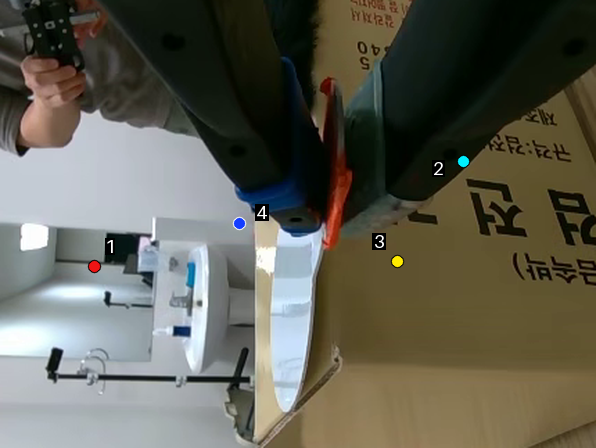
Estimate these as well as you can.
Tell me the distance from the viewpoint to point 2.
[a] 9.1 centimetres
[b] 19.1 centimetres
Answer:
a
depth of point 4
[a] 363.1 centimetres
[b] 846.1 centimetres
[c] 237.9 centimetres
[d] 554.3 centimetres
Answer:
c
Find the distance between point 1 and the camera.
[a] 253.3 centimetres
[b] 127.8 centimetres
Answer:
a
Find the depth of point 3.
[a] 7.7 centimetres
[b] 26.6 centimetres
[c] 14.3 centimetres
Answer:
c
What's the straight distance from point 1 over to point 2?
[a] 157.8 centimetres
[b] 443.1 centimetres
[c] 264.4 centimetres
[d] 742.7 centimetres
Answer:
c
